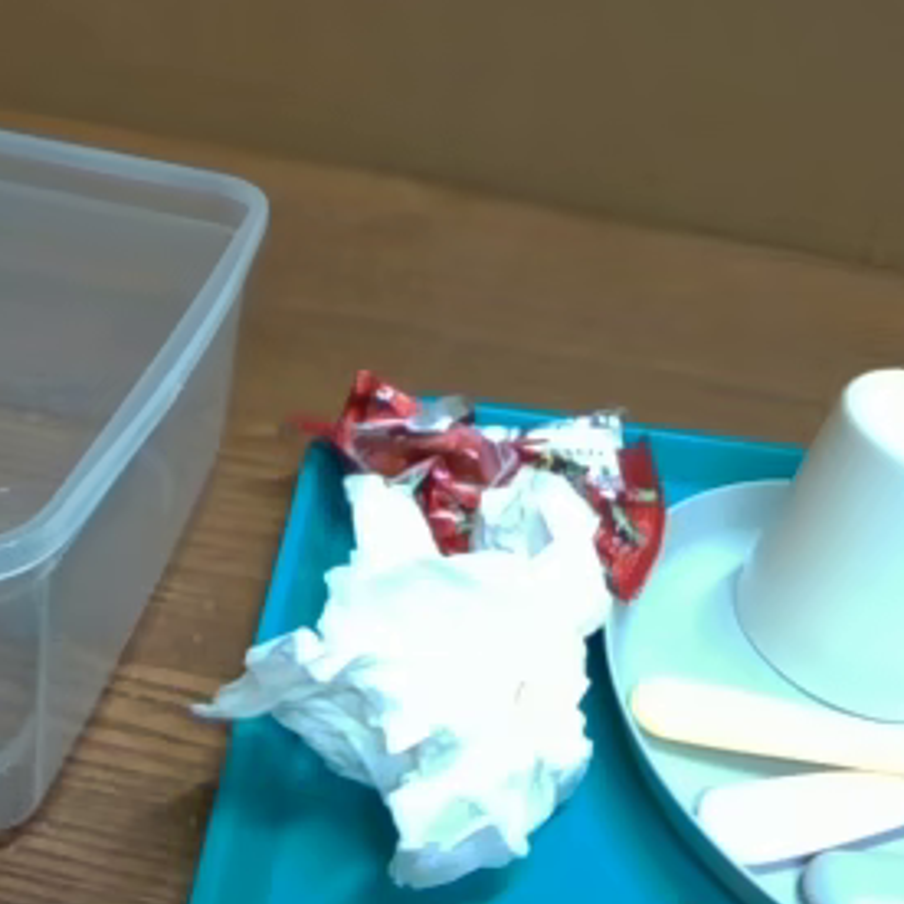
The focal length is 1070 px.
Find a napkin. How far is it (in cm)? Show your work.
Location: (427, 686)
Edge pixels: (328, 578), (587, 751)
Size in the image = √((587 − 328)² + (751 − 578)²) = 311 px
Actual size ≈ 7.6 cm
Depth = focal length × actual size / size in the image = 1070 × 7.6 / 311 = 26.1 cm
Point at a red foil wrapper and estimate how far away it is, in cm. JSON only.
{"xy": [411, 440], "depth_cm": 34.4}
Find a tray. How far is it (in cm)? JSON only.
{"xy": [296, 833], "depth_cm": 25.6}
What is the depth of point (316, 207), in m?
0.569
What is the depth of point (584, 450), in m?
0.389
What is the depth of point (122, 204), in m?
0.343
